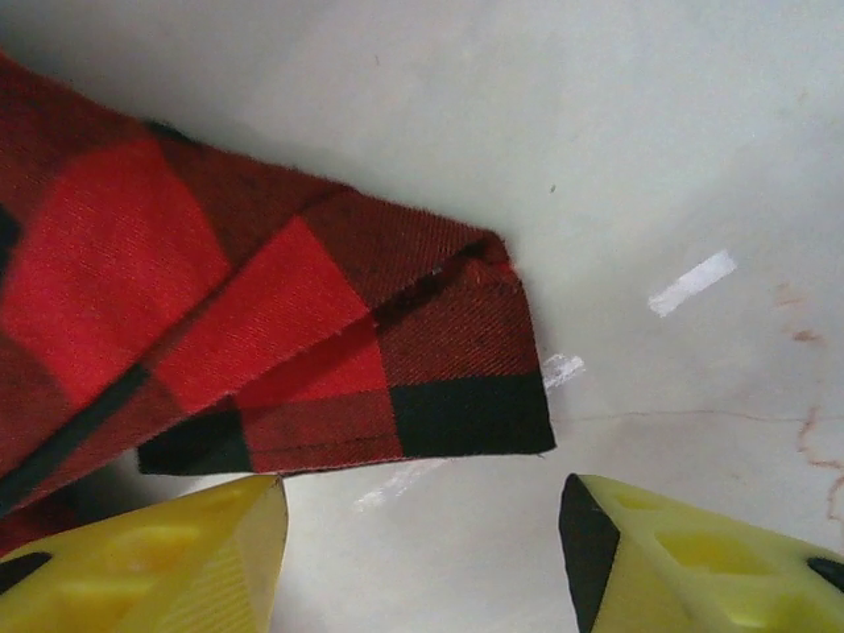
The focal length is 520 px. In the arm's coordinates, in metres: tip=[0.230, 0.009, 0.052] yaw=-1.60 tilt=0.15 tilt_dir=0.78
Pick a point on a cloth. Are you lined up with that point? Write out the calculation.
Cloth: pixel (396, 383)
Spot straight below the gripper: (440, 415)
Offset right in the picture ≈ -0.010 m
Offset up in the picture ≈ 0.008 m
Picture right, in the arm's axes = (cos(yaw), sin(yaw)) = (cos(-1.60), sin(-1.60)) = (-0.029, -1.000)
Picture up, in the arm's axes = (-sin(yaw), cos(yaw)) = (1.000, -0.029)
Move = offset right × picture right + offset up × picture up = -0.010 × (-0.029, -1.000) + 0.008 × (1.000, -0.029) = (0.008, 0.010) m
Target = tip + move = (0.230, 0.009) + (0.008, 0.010) = (0.238, 0.019) m
Length of the move = √(0.008² + 0.010²) = 0.013 m
Lined up (within 0.02 m)? 0.013 < 0.02, so yes
